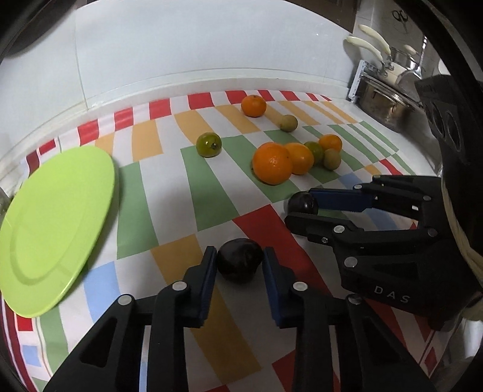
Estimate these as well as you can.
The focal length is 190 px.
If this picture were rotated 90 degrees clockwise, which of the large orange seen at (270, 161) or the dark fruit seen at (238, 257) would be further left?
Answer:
the dark fruit
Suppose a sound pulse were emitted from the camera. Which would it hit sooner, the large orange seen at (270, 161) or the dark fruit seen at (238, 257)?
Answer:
the dark fruit
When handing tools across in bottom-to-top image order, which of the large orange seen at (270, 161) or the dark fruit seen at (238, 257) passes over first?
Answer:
the dark fruit
